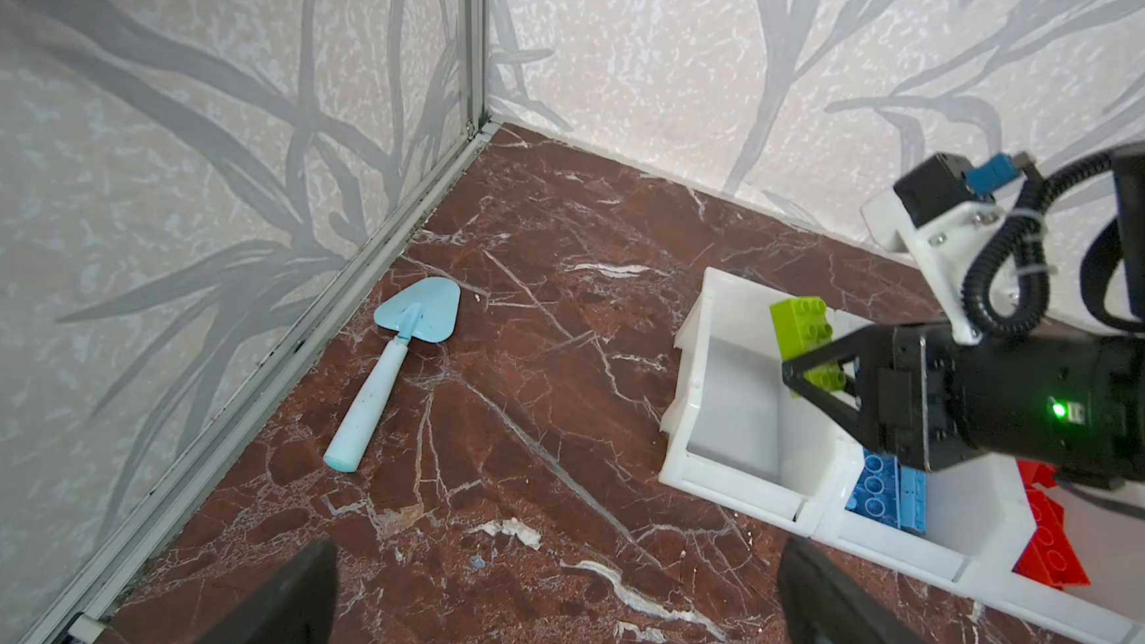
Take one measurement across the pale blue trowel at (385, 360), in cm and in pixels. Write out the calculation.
True size ~ 17.5 cm
Edges: (332, 438), (443, 278)
Size in the image = sqrt((443 - 332)**2 + (438 - 278)**2) = 195 px
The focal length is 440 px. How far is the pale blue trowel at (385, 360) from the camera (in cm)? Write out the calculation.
Distance from the camera = focal length * true size / size in the image = 440 * 17.5 / 195 = 39.5 cm
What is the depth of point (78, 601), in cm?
30.7
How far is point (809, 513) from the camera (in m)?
0.33
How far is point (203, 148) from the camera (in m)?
0.32
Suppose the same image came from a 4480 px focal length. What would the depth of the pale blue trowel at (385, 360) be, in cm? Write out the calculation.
Distance from the camera = focal length * true size / size in the image = 4480 * 17.5 / 195 = 402.1 cm
